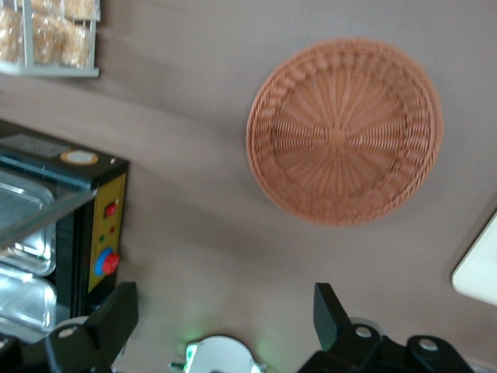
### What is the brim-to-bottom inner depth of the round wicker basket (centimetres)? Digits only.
4.6

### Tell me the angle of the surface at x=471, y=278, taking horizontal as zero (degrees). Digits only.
2

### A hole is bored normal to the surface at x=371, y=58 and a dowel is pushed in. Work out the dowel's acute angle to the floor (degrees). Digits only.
29

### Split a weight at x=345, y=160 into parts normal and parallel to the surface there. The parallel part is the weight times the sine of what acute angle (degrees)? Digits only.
1

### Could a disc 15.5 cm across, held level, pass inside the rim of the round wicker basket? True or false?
true

